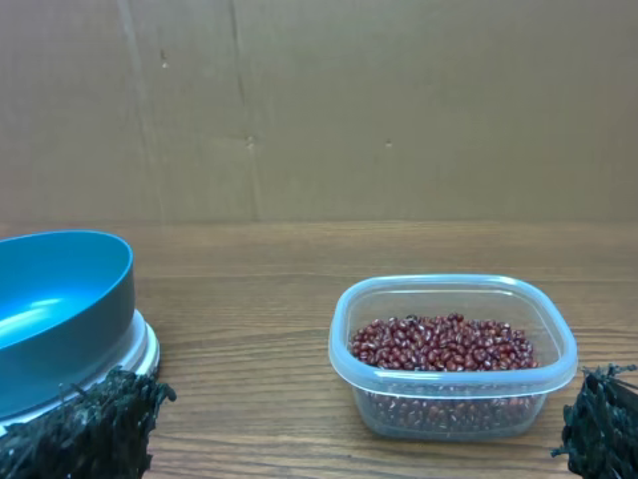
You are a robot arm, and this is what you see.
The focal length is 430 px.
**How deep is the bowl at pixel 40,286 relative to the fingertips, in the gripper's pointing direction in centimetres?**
24.2

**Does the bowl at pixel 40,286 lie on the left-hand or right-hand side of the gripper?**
left

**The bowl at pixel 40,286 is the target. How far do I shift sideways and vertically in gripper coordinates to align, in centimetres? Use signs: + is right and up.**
(-28.3, -11.9)

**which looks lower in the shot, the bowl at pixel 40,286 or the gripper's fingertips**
the gripper's fingertips

